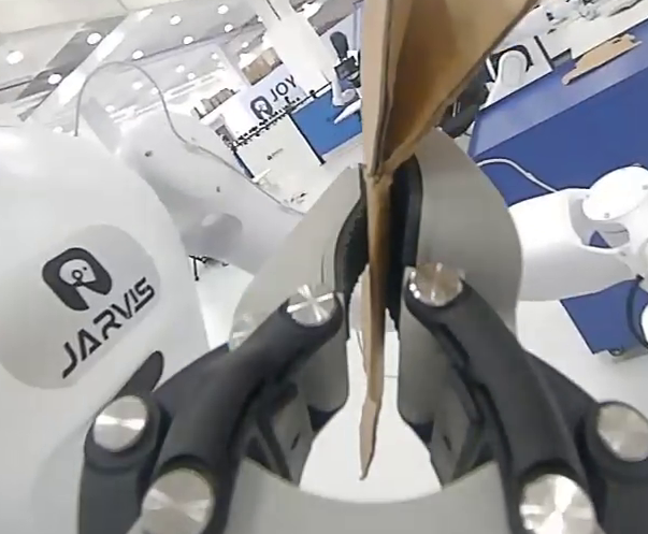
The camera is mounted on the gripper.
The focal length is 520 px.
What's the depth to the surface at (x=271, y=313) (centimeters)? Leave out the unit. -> 8.9
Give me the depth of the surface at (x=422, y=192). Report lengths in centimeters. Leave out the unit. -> 9.9
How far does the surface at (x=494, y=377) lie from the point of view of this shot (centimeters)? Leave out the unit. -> 7.5
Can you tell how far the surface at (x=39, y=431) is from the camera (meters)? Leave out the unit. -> 0.251
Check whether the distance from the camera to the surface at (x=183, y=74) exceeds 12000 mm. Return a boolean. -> False
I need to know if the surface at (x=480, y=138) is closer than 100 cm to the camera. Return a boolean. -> False
